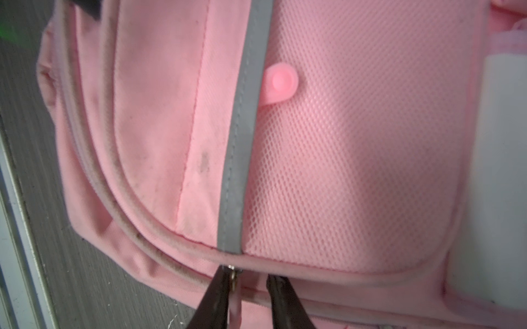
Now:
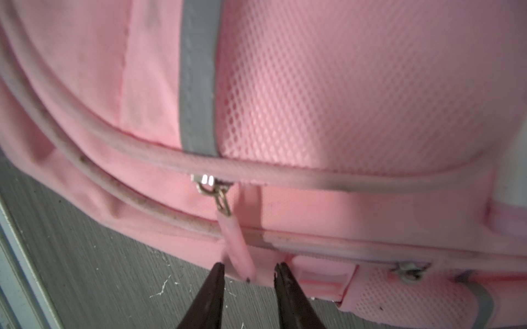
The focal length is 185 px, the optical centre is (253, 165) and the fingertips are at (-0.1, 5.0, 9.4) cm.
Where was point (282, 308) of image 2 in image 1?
out of view
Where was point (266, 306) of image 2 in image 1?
out of view
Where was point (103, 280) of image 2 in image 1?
[113, 316]
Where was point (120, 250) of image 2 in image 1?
[132, 288]
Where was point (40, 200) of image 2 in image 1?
[65, 236]
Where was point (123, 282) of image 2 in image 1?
[132, 319]
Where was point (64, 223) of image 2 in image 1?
[84, 259]
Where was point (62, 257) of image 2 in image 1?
[78, 292]
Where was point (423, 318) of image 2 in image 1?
out of view
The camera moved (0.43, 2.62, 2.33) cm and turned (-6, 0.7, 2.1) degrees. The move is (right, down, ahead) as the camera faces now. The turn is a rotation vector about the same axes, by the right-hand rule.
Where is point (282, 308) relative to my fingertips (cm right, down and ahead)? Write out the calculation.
Same point in image 1: out of view, so can't triangulate
Depth ≈ 7.7 cm
Right of the camera ≈ 1.2 cm
Down from the camera ≈ 5.6 cm
From the fingertips = (right, down, depth) - fingertips = (1.2, 5.6, 7.7) - (-0.1, 5.0, 9.4) = (1.3, 0.6, -1.7) cm
Would the fingertips close on that exact spot? yes
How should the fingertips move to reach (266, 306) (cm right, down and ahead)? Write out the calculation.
Same point in image 1: out of view, so can't triangulate
Depth ≈ 17.8 cm
Right of the camera ≈ 1.3 cm
Down from the camera ≈ 12.7 cm
From the fingertips = (right, down, depth) - fingertips = (1.3, 12.7, 17.8) - (-0.1, 5.0, 9.4) = (1.4, 7.7, 8.4) cm
Would the fingertips close on that exact spot? no
